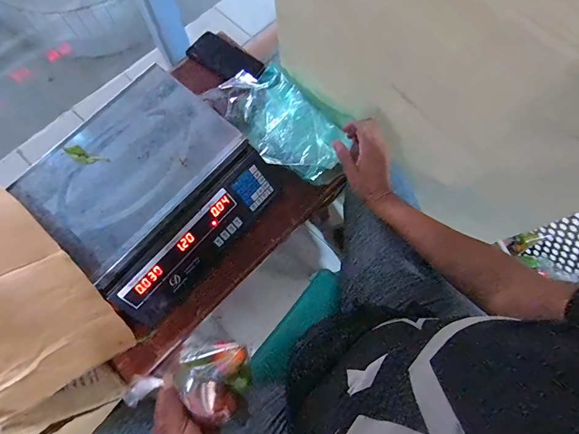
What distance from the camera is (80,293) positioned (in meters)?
0.43

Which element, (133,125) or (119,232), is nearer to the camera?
(119,232)

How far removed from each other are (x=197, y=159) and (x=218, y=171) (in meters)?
0.04

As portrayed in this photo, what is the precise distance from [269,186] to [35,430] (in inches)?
17.94

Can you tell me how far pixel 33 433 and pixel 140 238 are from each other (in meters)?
0.26

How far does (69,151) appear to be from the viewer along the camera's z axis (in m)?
0.56

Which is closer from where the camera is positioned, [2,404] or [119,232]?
[2,404]

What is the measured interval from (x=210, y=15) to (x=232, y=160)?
0.93 metres

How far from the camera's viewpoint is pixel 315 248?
1.04m

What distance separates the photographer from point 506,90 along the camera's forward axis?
1.234 ft

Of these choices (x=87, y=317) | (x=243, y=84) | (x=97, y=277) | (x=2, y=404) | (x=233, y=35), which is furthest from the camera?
(x=233, y=35)

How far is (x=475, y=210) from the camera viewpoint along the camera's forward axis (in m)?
0.57

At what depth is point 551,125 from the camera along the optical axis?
0.37 m

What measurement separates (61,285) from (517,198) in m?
0.63

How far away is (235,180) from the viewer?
1.935 feet

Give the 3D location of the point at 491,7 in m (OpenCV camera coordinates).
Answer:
(0.188, -0.195, 0.326)

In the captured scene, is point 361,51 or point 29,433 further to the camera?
point 361,51

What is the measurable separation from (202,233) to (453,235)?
15.49 inches

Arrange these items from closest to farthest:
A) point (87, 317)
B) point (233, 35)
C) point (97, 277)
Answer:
point (87, 317) < point (97, 277) < point (233, 35)

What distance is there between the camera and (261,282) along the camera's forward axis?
0.91 meters

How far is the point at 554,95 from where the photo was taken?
13.36 inches

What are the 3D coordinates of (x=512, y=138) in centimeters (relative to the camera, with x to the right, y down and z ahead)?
(27.2, -9.6, 42.2)

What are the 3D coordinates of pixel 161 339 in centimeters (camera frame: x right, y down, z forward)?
(-21.9, 21.0, 57.5)
